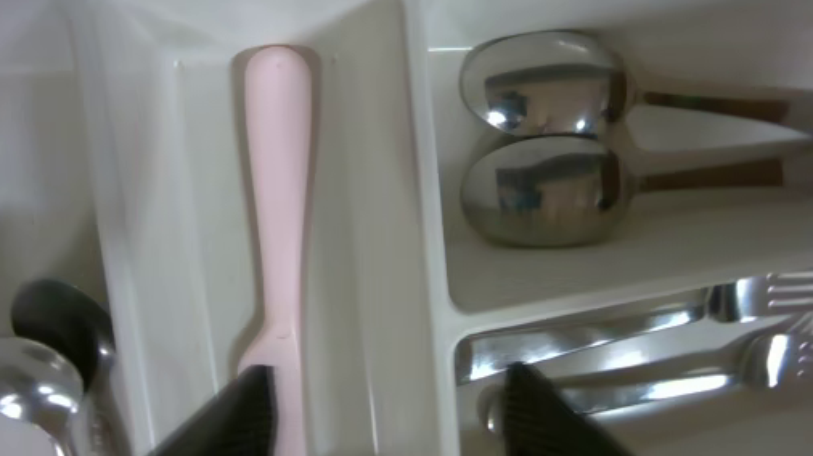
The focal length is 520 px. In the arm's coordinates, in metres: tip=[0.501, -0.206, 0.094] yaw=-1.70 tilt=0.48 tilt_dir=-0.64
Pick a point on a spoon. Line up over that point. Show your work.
Spoon: at (550, 188)
Where the gripper would land: (325, 289)
Error right in the image ≈ 0.082 m
Error up in the image ≈ 0.038 m
Image right, in the arm's axes = (cos(yaw), sin(yaw)) = (cos(-1.70), sin(-1.70)) = (-0.129, -0.992)
Image up, in the arm's axes = (-sin(yaw), cos(yaw)) = (0.992, -0.129)
Move = error right × image right + error up × image up = 0.082 × (-0.129, -0.992) + 0.038 × (0.992, -0.129) = (0.027, -0.086) m
Target = tip + move = (0.501, -0.206) + (0.027, -0.086) = (0.528, -0.292) m
Distance to move = √(0.027² + (-0.086)²) = 0.090 m
Already lined up (within 0.02 m)? 0.090 ≥ 0.02, so no
